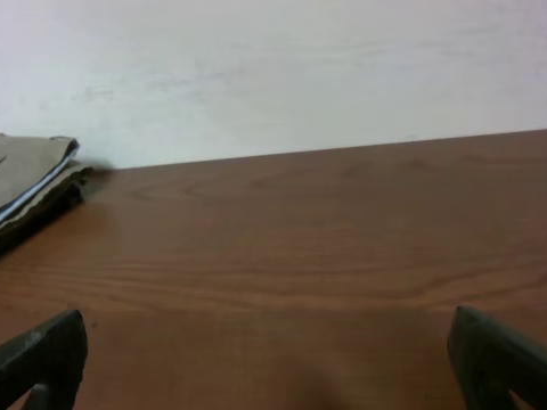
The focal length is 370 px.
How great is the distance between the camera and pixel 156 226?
1.597 ft

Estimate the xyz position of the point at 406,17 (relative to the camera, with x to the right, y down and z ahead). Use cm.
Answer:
(17.6, -24.9, 49.1)

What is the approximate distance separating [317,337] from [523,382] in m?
0.244

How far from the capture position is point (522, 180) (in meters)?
0.445

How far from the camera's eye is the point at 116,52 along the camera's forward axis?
0.569m

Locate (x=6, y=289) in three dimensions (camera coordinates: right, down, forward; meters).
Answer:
(-0.311, 0.099, 0.419)

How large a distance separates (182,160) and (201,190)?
0.124 meters

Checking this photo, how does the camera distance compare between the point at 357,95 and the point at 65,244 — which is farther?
the point at 357,95

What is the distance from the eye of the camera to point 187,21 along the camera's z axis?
531 mm

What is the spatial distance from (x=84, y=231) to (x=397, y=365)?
0.430 metres

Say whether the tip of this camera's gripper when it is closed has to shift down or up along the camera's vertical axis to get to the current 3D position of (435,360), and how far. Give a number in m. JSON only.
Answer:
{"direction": "down", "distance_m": 0.077}

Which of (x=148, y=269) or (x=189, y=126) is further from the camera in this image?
(x=189, y=126)

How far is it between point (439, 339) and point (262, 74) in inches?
16.90

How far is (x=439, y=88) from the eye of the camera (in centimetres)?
53.1

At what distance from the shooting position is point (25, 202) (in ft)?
1.639

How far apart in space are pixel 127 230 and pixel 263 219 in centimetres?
18.7

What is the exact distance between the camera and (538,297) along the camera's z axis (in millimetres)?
300

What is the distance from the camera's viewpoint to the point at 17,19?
0.563m

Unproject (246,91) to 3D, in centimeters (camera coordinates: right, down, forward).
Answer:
(-4.2, -17.6, 57.2)

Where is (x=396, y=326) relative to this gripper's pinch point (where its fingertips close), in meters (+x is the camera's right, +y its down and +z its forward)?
(0.100, 0.063, 0.203)

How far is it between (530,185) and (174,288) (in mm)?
420

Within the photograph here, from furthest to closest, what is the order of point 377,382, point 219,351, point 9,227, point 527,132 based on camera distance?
point 527,132 > point 9,227 > point 219,351 > point 377,382

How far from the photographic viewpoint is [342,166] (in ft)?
1.801

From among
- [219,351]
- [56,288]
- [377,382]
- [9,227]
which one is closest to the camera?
[377,382]

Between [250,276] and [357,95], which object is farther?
[357,95]

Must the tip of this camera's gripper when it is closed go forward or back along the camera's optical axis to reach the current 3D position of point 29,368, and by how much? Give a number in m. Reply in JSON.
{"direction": "back", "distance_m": 0.020}

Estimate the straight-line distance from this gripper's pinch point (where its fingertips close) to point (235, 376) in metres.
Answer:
0.210
